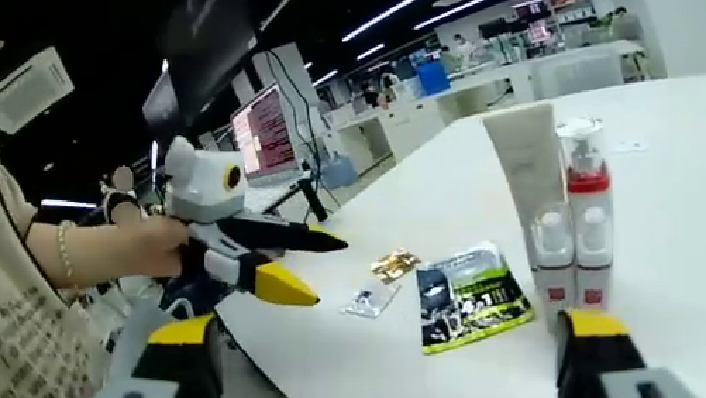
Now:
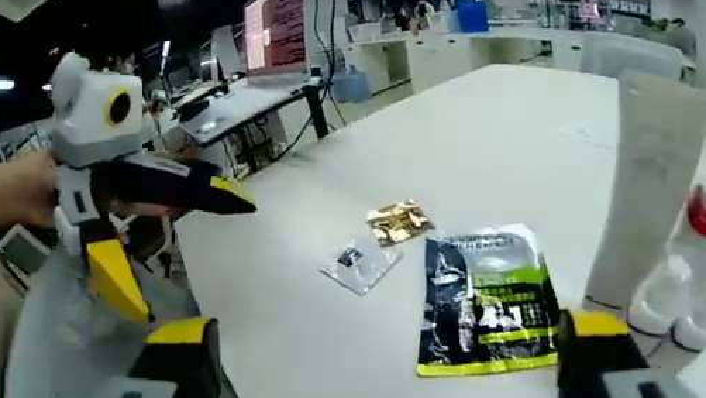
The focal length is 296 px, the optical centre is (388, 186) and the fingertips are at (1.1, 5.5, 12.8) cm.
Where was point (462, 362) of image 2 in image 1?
[453, 338]
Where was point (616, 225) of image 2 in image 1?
[520, 212]
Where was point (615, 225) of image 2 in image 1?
[520, 212]
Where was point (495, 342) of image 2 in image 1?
[474, 320]
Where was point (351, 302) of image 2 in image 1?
[368, 324]
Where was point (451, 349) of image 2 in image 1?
[444, 332]
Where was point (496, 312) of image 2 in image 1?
[472, 302]
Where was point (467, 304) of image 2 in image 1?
[451, 303]
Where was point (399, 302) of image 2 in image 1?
[403, 315]
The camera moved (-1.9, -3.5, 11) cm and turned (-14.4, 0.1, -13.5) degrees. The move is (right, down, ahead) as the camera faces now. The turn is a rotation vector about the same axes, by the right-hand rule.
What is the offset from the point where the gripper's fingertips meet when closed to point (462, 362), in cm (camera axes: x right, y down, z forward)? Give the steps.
Match in image 1: (453, 338)
Lens distortion: large, but it has little effect on this depth
Corrected for the turn = (453, 338) rotated by (14.4, -0.1, 13.5) degrees = (421, 263)
Shift in y = 263 − 362 = -99 px
Pixels from centre = 263 − 186 = 77 px
Depth = (focal length × move down − pixels from centre × move ahead) / shift = (296 × (-3.5) − 77 × 11) / (-99) = (-1036 − 847) / (-99) = -1883 / (-99) = 19.0 cm
Right of the camera ≈ 5.7 cm
Down from the camera ≈ 13.2 cm
From the fingertips = (right, down, depth) − fingertips = (5.7, 13.2, 19.0) − (1.1, 5.5, 12.8) = (4.6, 7.7, 6.2) cm
Between the fingers? no
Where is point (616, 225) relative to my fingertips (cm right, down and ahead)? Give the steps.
Match in image 1: (520, 212)
Lens distortion: too large to triangulate
Depth ≈ 13.6 cm
Right of the camera ≈ 13.5 cm
Down from the camera ≈ 2.3 cm
From the fingertips = (right, down, depth) − fingertips = (13.5, 2.3, 13.6) − (1.1, 5.5, 12.8) = (12.4, -3.2, 0.8) cm
Between the fingers? no
